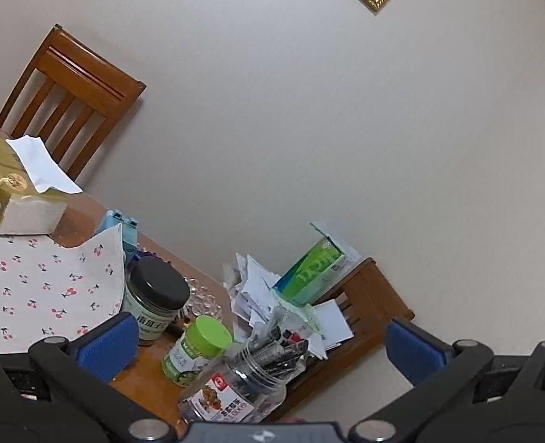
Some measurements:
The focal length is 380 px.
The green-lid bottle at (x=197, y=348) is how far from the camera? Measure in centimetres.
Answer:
38.6 centimeters
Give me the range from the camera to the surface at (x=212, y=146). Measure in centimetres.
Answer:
125.3 centimeters
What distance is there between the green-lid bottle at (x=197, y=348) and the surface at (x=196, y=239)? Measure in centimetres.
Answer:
99.1 centimeters
